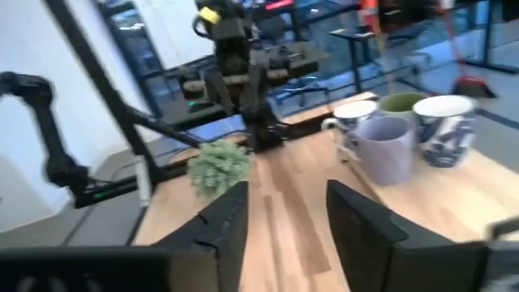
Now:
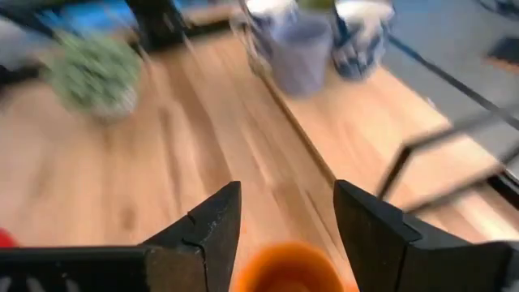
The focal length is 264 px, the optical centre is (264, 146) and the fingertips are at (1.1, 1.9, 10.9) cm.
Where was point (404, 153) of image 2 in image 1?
[494, 233]
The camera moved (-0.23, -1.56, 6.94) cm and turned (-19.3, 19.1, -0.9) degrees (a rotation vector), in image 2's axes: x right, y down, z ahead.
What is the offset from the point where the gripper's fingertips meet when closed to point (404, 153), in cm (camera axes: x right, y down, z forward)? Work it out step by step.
Same point in image 1: (494, 233)
Lens distortion: small
Without the rotation = (494, 233) rotated by (19.3, -19.1, 0.9) degrees = (364, 136)
Disparity in x = 364 - 404 = -40 px
Pixels from centre = 364 - 264 = 100 px
Depth = (focal length × move right - pixels from centre × move ahead) / disparity = (264 × (-0.23) - 100 × 6.94) / (-40) = (-60.72 - 694) / (-40) = -754.72 / (-40) = 18.9 cm
Right of the camera = (x - centre x) × depth / focal length = (404 - 264) × 18.9 / 264 = 10.0 cm
Down from the camera = (y - centre y) × depth / focal length = (153 - 146) × 18.9 / 264 = 0.5 cm
Offset = (right, down, depth) - fingertips = (10.0, 0.5, 18.9) - (1.1, 1.9, 10.9) = (8.9, -1.4, 8.0) cm
Would the fingertips close on that exact spot? no
